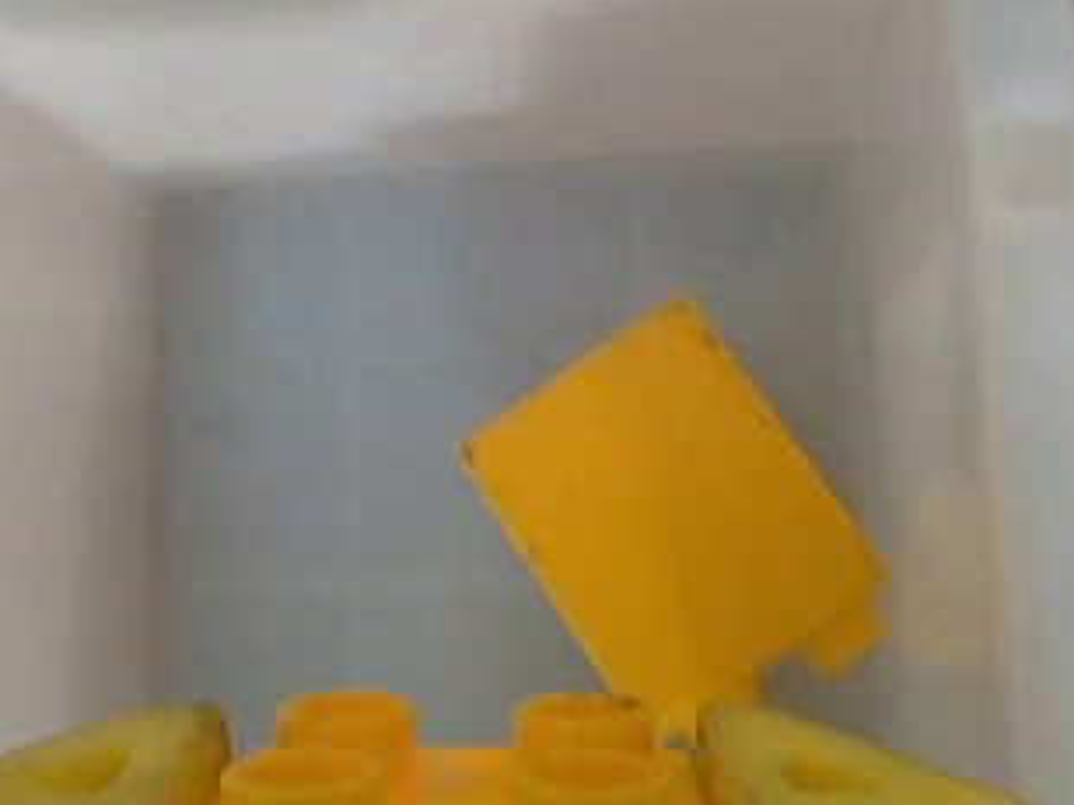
Q1. Hey, how wide's the yellow blocky plastic brick at (690, 544)?
A1. 3 cm

Q2. Please tell me the depth of the yellow blocky plastic brick at (690, 544) as seen from the camera.
A2. 15 cm

